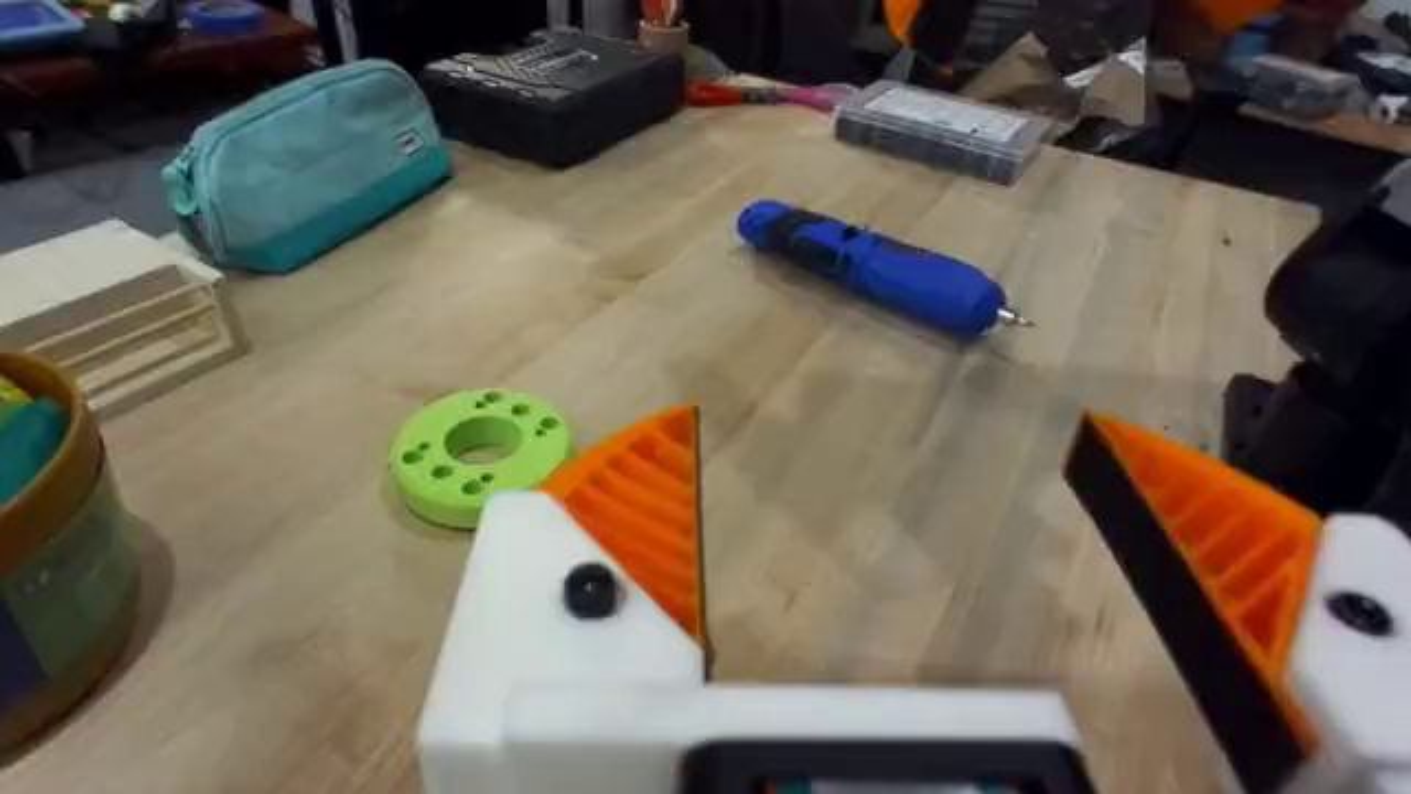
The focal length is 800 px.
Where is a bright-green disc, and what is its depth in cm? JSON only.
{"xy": [481, 442], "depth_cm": 42.1}
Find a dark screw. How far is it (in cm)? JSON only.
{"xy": [589, 583], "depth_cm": 12.9}
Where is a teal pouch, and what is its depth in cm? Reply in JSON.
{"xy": [292, 173], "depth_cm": 55.0}
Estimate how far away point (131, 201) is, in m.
1.255
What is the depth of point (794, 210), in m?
0.602
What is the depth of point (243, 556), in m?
0.359
